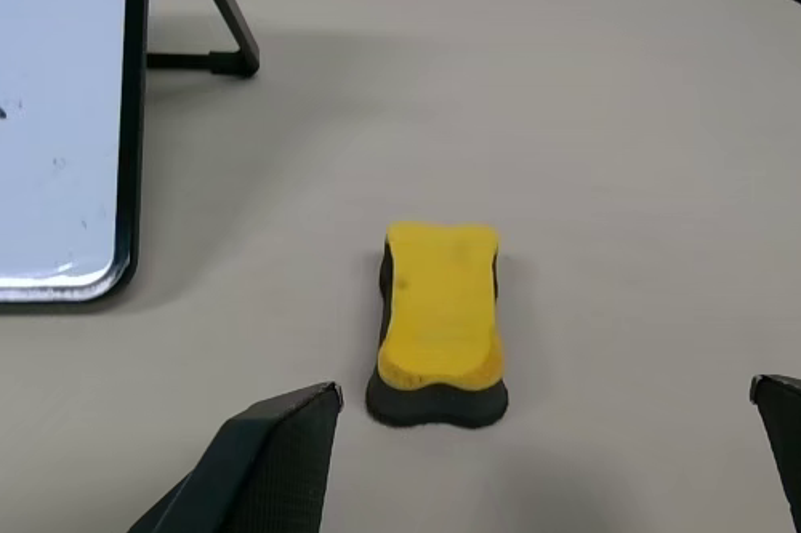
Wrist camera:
1. How much jaw opening does the small bright yellow eraser block require?
A: 1.1 inches B: 2.2 inches C: 4.4 inches D: 0.5 inches
A
2. Find the distance between the small bright yellow eraser block and the camera.
A: 3.2 inches B: 6.4 inches C: 12.9 inches
B
